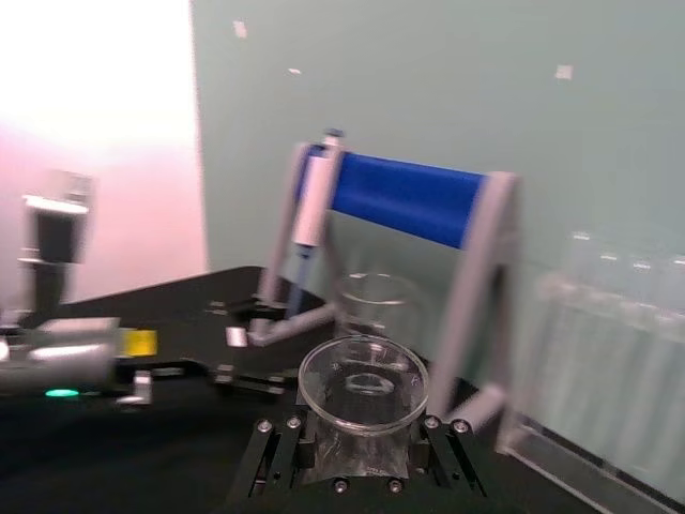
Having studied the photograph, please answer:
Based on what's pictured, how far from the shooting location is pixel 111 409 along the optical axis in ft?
1.469

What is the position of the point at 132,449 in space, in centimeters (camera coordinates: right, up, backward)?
(-19.8, -18.3, -39.8)

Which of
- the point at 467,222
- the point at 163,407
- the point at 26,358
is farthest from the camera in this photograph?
the point at 163,407

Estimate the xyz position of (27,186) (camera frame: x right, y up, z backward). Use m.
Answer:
(-0.629, 0.142, -0.840)

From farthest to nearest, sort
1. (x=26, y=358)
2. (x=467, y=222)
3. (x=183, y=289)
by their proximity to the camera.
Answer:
(x=183, y=289) > (x=467, y=222) > (x=26, y=358)

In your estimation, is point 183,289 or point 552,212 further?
point 183,289

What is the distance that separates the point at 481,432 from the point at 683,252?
251mm

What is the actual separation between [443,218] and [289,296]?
398mm

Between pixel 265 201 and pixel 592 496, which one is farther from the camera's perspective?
pixel 265 201

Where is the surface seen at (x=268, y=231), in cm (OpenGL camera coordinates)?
(-14.3, 5.1, -84.4)

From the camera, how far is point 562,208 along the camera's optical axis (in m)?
0.403

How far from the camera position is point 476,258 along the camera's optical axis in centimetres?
35.7

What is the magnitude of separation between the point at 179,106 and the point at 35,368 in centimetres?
80.8

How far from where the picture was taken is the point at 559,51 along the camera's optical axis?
0.379 meters

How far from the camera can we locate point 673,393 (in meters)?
0.360

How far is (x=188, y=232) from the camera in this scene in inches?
42.21

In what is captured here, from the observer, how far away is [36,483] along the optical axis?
14.18 inches

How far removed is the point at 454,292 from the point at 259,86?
22.75 inches

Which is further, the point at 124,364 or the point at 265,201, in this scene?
the point at 265,201

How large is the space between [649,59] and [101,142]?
3.095ft

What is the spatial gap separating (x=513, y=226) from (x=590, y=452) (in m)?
0.254

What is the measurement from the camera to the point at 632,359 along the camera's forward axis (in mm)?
380

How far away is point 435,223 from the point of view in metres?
0.395
